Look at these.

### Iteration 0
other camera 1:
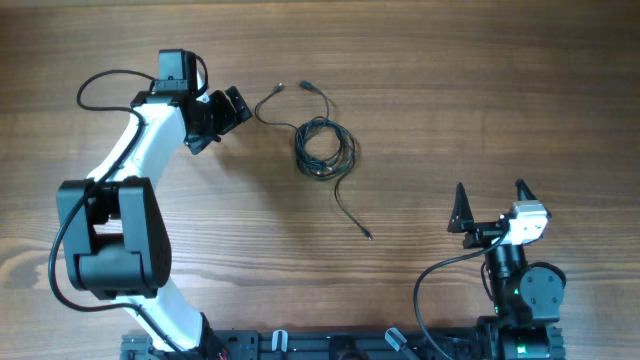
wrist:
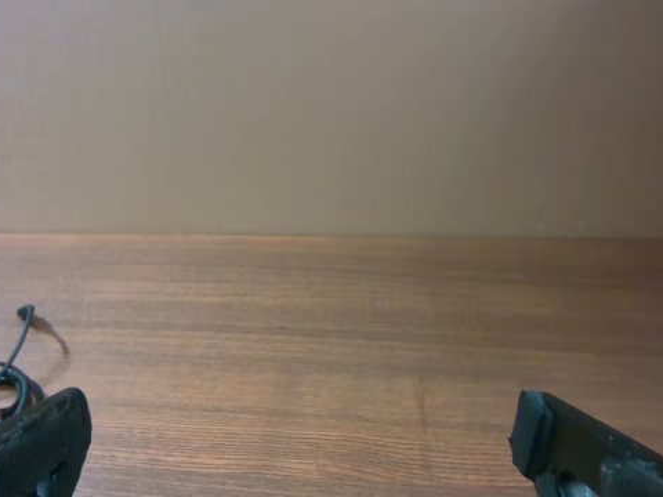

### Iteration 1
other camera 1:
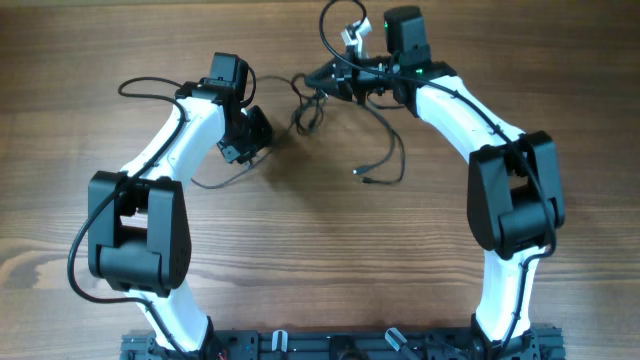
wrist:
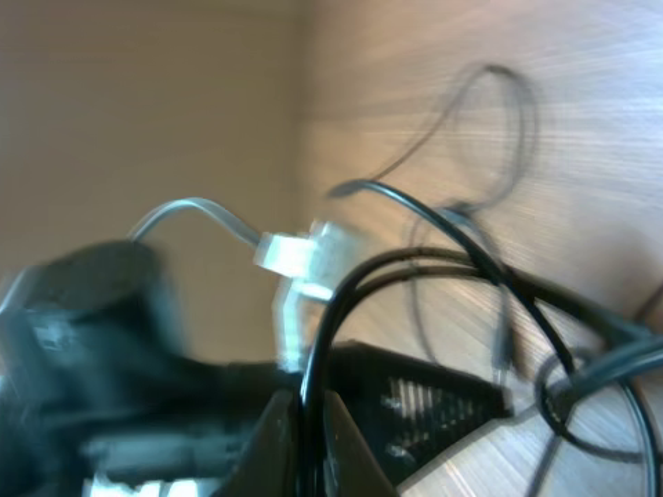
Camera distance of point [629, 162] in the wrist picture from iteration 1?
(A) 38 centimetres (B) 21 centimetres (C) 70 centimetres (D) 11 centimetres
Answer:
B
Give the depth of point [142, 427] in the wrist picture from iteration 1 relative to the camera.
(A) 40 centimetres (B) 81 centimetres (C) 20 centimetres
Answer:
C
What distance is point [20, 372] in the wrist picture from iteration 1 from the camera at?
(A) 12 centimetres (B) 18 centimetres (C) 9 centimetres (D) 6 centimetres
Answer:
B
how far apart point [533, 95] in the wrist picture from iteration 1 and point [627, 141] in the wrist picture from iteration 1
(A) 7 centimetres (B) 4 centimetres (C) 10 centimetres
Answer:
A
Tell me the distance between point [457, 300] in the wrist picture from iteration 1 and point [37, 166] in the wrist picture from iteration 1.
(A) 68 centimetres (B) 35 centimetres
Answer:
A
